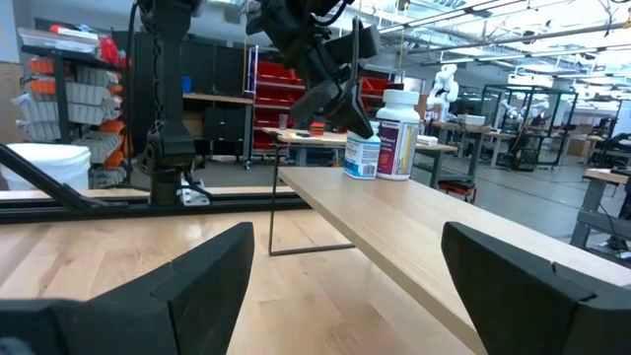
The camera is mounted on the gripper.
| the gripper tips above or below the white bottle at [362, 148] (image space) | below |
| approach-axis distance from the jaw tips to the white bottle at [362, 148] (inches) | 12.9 |
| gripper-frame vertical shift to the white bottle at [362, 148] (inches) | 2.3 down |
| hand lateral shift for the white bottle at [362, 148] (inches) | 2.0 right |
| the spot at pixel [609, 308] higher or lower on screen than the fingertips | lower |
